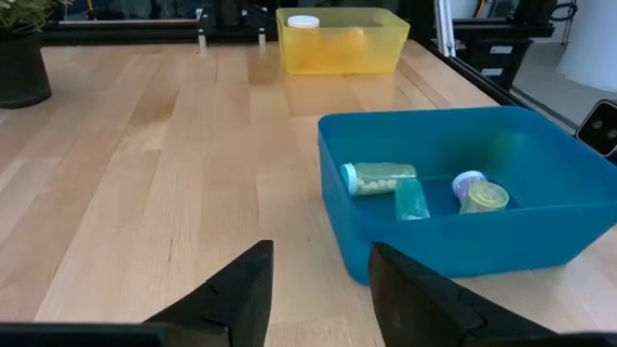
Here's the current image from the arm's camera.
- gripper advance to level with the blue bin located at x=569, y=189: 6 inches
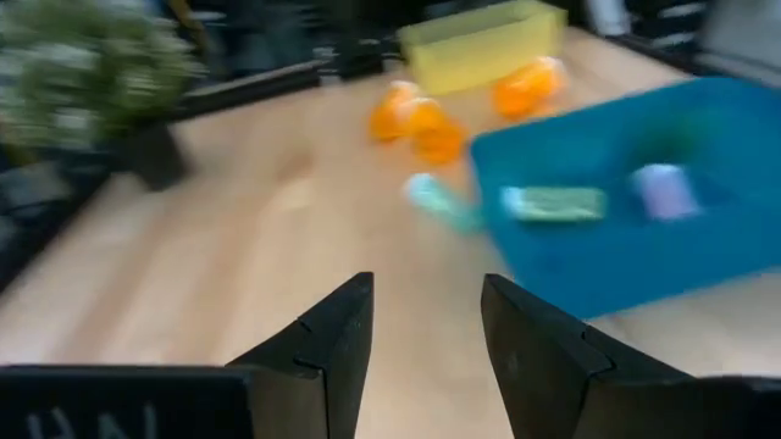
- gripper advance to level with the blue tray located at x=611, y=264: 3 inches
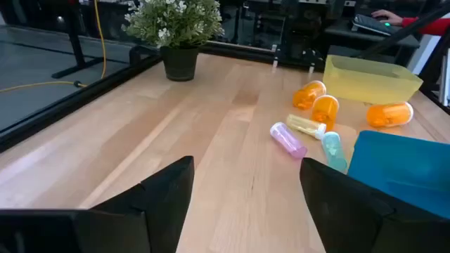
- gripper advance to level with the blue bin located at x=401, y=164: 6 inches
